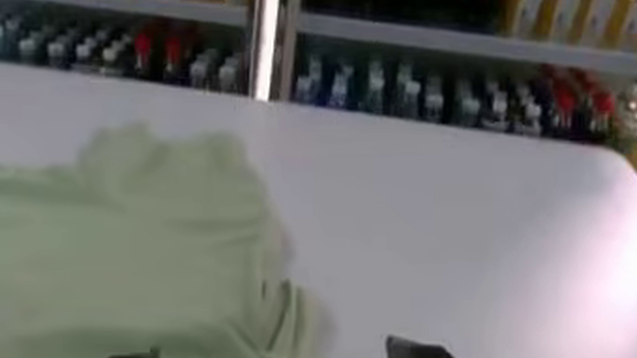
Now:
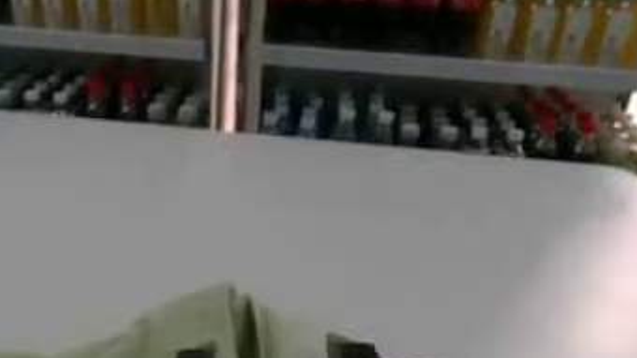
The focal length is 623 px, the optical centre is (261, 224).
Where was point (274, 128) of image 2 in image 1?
[307, 93]
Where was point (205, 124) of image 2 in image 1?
[242, 87]
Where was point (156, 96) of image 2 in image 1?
[198, 57]
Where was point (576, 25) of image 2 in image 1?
[599, 9]
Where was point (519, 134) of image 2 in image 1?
[537, 110]
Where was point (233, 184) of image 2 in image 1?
[281, 146]
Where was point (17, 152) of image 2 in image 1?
[102, 110]
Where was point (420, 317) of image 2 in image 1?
[428, 258]
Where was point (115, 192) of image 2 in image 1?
[186, 148]
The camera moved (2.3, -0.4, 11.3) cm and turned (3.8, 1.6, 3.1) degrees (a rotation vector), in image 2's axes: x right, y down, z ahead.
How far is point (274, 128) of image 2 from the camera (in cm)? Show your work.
In image 1: (307, 93)
Lens distortion: small
Without the rotation = (307, 93) rotated by (-3.8, -1.6, -3.1) degrees = (283, 134)
Disparity in x = 283 − 274 = 9 px, too small to triangulate
Depth by eye ≈ 134.7 cm
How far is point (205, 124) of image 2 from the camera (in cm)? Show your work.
In image 1: (242, 87)
Lens distortion: small
Without the rotation = (242, 87) rotated by (-3.8, -1.6, -3.1) degrees = (219, 131)
Disparity in x = 219 − 205 = 14 px
Pixels from centre = 219 − 261 = -42 px
Depth = (focal length × move right − pixels from centre × move ahead) / disparity = (623 × 2.3 − (-42) × 11.3) / 14 = (1432.9 − (-474.6)) / 14 = 1907.5 / 14 = 136.2 cm
